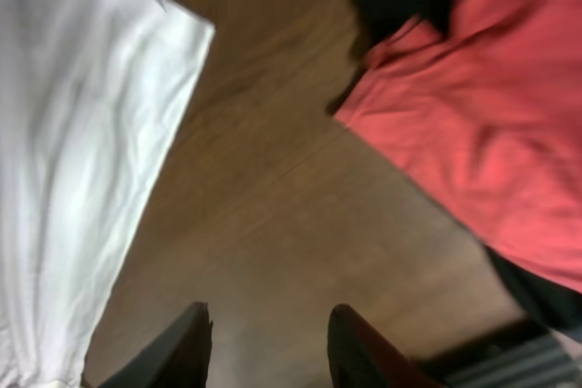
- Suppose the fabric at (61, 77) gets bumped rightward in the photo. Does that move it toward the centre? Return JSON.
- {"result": "yes"}
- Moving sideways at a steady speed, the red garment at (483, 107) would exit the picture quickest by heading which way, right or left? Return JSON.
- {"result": "right"}
